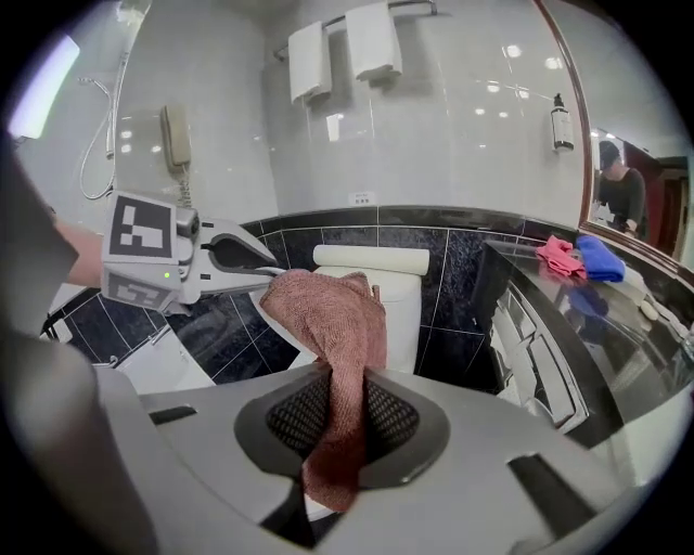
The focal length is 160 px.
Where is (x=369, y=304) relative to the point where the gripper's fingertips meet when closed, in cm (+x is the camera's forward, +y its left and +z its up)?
(1.5, -2.3, 3.6)

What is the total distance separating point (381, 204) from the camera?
49.9 cm

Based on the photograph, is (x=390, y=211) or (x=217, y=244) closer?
(x=217, y=244)

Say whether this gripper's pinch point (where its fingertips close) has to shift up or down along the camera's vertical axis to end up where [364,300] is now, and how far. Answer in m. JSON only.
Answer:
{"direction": "up", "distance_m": 0.039}

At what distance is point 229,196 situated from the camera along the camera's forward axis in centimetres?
46.4

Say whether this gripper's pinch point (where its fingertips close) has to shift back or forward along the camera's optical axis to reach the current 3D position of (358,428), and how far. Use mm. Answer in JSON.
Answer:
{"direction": "back", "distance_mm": 24}

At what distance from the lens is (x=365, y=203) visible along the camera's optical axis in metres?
0.517

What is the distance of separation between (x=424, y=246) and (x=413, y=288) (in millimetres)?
157

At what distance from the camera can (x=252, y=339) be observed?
63.1cm

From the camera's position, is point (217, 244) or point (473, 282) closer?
point (217, 244)

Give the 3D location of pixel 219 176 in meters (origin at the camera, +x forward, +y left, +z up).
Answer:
(0.411, 0.432, 0.355)

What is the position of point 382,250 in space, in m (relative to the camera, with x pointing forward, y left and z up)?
(0.523, -0.112, 0.100)

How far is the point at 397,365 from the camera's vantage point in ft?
1.663

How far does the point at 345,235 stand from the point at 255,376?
0.751m

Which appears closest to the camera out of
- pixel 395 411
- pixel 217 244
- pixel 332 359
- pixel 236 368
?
pixel 395 411

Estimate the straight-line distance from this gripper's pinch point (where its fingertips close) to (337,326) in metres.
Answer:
0.028

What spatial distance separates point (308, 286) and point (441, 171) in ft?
1.678

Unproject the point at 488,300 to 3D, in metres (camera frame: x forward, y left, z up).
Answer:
(0.374, -0.392, -0.054)

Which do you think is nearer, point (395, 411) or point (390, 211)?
point (395, 411)

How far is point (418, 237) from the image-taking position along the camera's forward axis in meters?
0.500

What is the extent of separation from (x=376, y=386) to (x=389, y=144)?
57.7 centimetres

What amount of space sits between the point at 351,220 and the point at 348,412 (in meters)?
0.566

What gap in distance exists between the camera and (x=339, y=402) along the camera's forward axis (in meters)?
0.086

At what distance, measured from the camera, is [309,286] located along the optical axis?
113mm

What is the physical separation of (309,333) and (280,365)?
88.2 centimetres

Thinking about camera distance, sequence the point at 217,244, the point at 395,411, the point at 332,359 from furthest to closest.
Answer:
the point at 217,244 > the point at 332,359 > the point at 395,411

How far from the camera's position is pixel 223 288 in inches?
6.07
